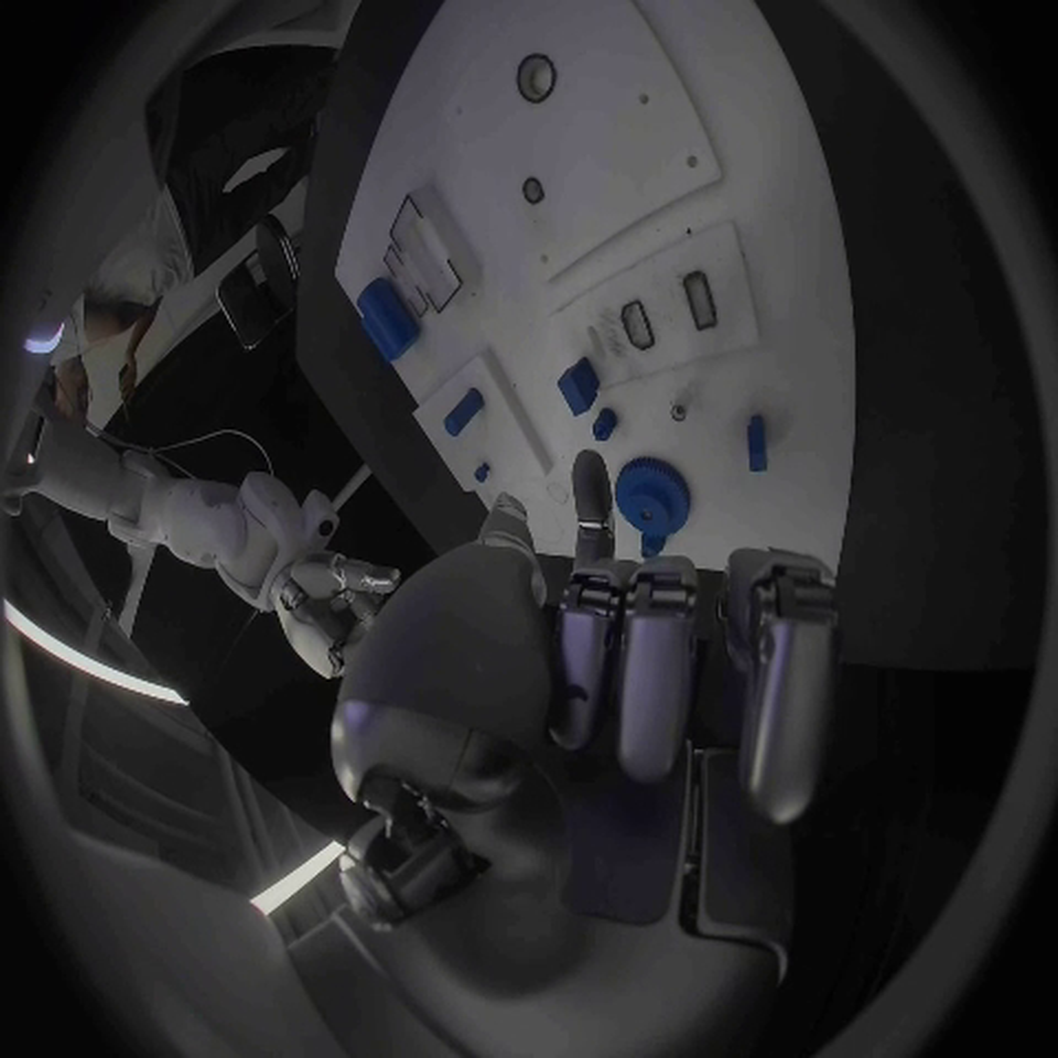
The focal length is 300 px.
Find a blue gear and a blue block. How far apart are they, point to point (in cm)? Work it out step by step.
Blue gear: pixel (651, 494), depth ≈ 19.7 cm
Blue block: pixel (578, 384), depth ≈ 16.5 cm
Gap in the image plane ≈ 7.3 cm
Depth gap = 19.7 − 16.5 = 3.2 cm
Distance = √(gap in the image plane² + depth gap²) = √(7.3² + 3.2²) = 8.0 cm
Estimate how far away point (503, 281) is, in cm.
17.4
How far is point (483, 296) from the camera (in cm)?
18.9
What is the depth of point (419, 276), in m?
0.183
